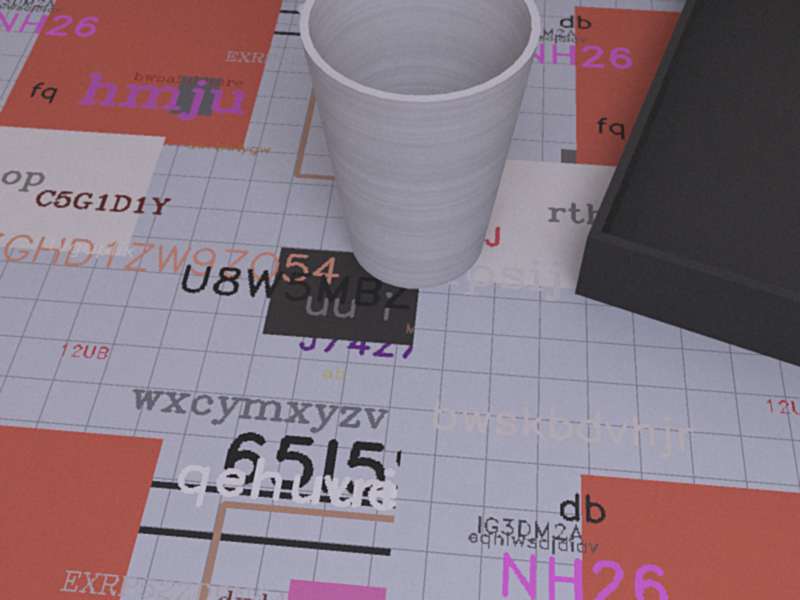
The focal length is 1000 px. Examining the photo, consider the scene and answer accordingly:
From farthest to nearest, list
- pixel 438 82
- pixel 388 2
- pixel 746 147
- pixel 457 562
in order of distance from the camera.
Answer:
pixel 746 147 > pixel 438 82 > pixel 388 2 > pixel 457 562

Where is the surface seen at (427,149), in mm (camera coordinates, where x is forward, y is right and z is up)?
(343, 9, 52)

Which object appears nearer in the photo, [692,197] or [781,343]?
[781,343]

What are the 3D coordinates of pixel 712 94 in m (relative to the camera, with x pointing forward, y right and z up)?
(0.490, 0.153, 0.101)

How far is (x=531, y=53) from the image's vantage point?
0.337 meters

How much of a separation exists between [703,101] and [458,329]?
0.182 m

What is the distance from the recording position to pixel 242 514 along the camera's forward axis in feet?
1.180

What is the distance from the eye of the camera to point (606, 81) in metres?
0.500

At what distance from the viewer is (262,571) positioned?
1.138ft

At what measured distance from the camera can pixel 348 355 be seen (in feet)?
1.316

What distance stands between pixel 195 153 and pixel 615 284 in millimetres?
205

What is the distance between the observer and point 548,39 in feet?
1.707

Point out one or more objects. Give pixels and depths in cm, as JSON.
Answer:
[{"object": "cup", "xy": [418, 145], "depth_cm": 34.1}]

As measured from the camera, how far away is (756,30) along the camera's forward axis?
0.519m

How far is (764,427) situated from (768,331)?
3.8 centimetres

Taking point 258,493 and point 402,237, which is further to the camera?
point 402,237

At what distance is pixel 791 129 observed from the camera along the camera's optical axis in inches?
18.68

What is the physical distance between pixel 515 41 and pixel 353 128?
0.237ft
